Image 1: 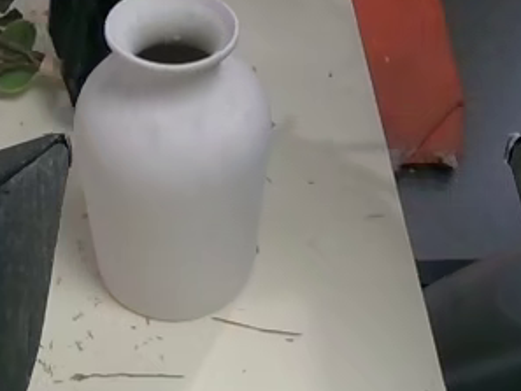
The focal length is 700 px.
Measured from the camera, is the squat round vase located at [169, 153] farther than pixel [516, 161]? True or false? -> True.
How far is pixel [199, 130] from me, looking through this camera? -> Pixel [199, 130] sits 0.234 meters from the camera.
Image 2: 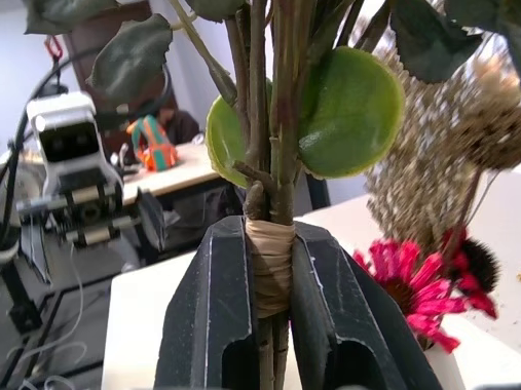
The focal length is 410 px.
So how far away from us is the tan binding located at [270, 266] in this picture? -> The distance from the camera to the tan binding located at [270, 266] comes out to 0.085 meters.
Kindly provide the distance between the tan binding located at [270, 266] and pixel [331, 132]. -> Measured point to point, the tan binding located at [270, 266] and pixel [331, 132] are 0.033 meters apart.
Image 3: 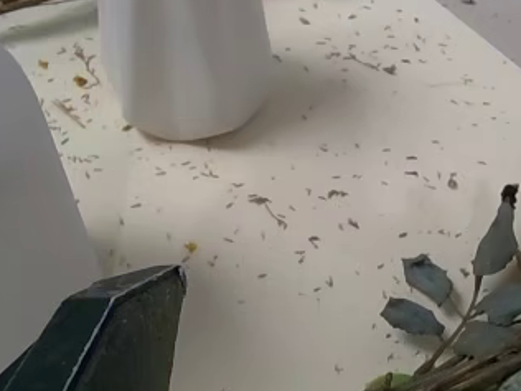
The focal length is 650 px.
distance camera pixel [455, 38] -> The depth of pixel [455, 38] is 0.367 meters.
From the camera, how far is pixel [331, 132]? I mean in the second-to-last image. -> From the lens, pixel [331, 132] is about 0.092 meters away.
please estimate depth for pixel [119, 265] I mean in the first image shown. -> Judging by eye, pixel [119, 265] is 0.283 meters from the camera.
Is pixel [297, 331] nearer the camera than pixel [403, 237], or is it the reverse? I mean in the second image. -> Looking at pixel [297, 331] and pixel [403, 237], the camera sits closer to pixel [297, 331].
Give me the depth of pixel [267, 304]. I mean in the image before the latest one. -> Pixel [267, 304] lies at roughly 0.085 meters from the camera.
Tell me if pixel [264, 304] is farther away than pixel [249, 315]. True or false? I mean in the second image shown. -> True.
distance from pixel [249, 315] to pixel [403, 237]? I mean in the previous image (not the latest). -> Pixel [403, 237] lies at a distance from pixel [249, 315] of about 0.178 meters.
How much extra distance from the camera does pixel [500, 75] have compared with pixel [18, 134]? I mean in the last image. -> The front-to-back separation from pixel [18, 134] back to pixel [500, 75] is 0.177 meters.
